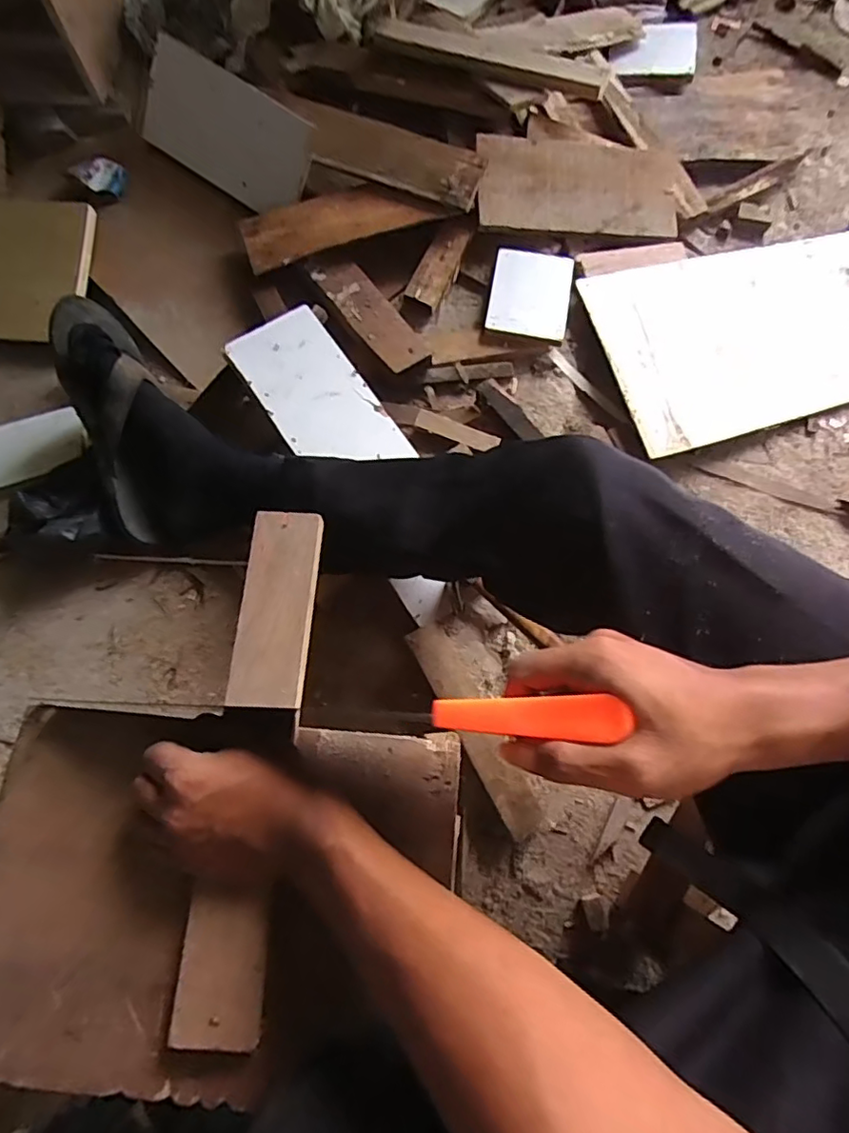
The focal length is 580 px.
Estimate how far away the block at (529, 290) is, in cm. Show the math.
Opposite edges: (536, 252), (523, 337)
Real size ≈ 11.5 cm
Size in the image = sqrt((536 - 523)^2 + (337 - 252)^2) = 86 px
Distance = focal length * real size / size in the image = 580 * 11.5 / 86 = 77.6 cm
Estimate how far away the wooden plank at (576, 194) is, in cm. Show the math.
Opposite edges: (477, 189), (675, 202)
Real size ≈ 27.6 cm
Size in the image = sqrt((675 - 477)^2 + (202 - 189)^2) = 198 px
Distance = focal length * real size / size in the image = 580 * 27.6 / 198 = 80.8 cm
